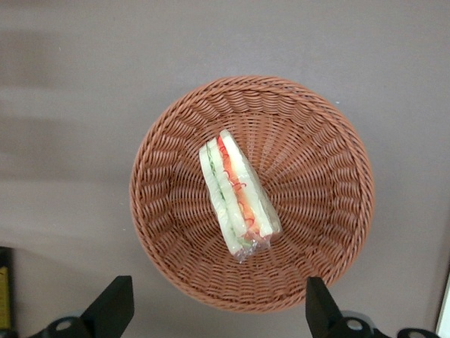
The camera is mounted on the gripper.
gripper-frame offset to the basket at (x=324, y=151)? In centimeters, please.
11.7 to the right; 6.0 up; 22.6 forward
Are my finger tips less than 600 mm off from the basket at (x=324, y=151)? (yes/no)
yes
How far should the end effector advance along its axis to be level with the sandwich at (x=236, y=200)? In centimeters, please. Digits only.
14.4
